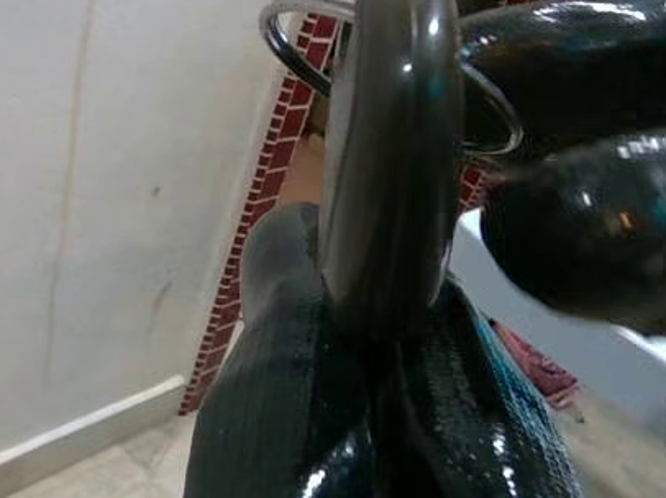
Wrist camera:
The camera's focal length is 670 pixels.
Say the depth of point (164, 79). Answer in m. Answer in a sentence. Point (164, 79) sits 0.778 m from the camera.
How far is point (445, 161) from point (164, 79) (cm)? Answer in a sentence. A straight line from point (445, 161) to point (164, 79) would be 77.4 cm long.
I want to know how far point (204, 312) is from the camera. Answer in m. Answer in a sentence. Looking through the camera, point (204, 312) is about 1.091 m away.
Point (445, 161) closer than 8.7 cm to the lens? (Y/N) Y
